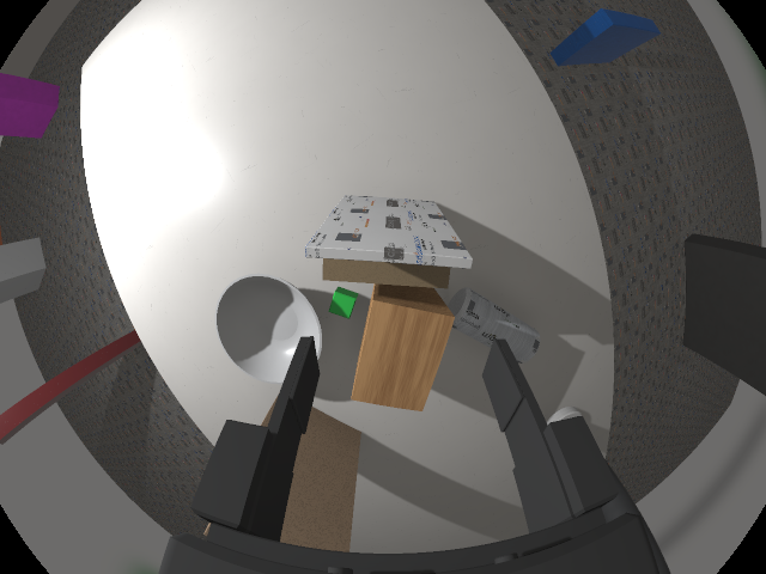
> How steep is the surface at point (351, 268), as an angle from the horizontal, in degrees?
0
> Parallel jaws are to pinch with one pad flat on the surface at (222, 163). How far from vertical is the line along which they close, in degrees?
0
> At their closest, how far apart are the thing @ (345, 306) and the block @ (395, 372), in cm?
1.7
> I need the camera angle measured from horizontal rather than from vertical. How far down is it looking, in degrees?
76
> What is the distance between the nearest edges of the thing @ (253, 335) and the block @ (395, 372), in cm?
4.6
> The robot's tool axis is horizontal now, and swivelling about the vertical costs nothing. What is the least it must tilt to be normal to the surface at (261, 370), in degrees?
25
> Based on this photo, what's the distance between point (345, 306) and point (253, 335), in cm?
15.2
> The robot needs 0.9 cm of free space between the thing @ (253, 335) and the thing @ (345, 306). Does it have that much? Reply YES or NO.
YES
